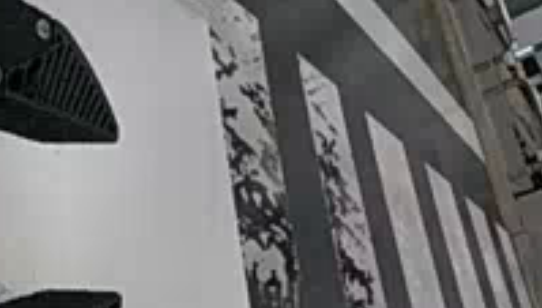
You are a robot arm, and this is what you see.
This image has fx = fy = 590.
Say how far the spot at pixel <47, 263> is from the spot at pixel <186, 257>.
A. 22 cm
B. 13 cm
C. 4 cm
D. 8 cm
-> B
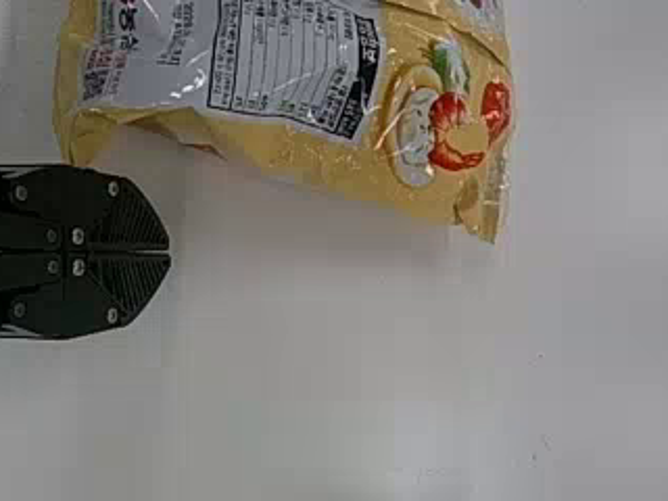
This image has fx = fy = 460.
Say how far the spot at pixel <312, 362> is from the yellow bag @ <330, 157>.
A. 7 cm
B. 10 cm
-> B
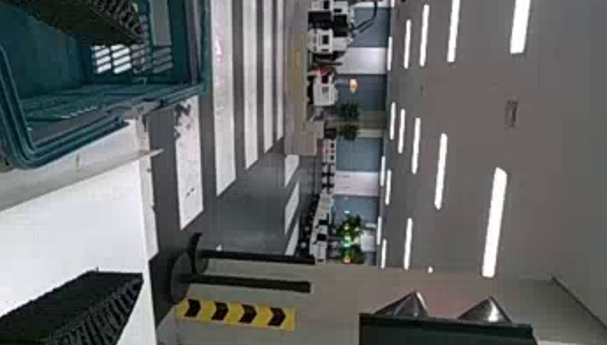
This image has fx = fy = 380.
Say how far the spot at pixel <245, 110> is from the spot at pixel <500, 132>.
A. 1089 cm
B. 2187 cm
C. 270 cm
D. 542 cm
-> C
